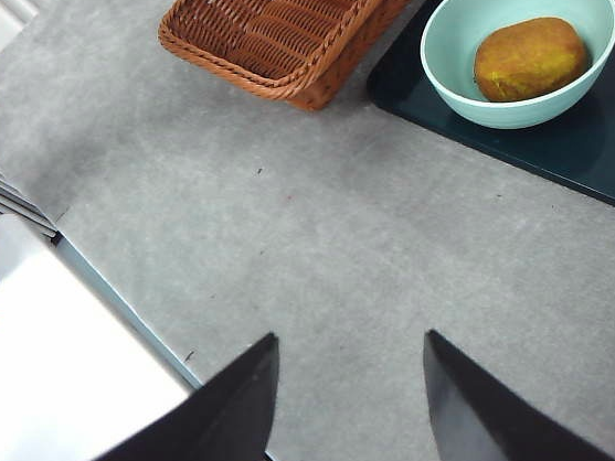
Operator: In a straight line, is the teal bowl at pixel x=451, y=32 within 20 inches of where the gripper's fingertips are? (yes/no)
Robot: Yes.
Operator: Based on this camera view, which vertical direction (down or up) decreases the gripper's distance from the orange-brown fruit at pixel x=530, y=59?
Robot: up
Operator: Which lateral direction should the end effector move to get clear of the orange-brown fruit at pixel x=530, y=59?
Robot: left
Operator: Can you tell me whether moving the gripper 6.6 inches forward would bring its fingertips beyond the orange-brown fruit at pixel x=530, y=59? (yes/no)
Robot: No.
